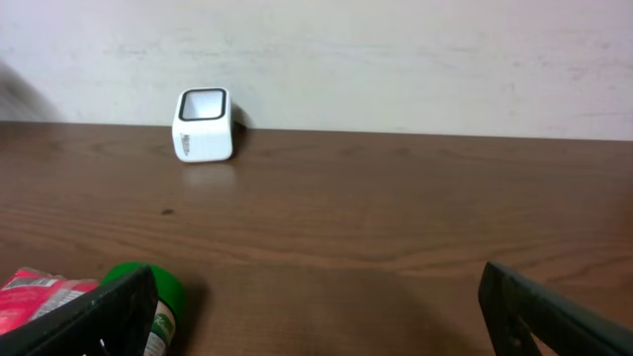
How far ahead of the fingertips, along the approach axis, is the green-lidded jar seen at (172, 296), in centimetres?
~11.4cm

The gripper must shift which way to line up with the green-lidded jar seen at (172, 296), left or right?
left

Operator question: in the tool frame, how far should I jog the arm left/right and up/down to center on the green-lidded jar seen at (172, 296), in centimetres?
left by 11.0cm, down by 11.6cm

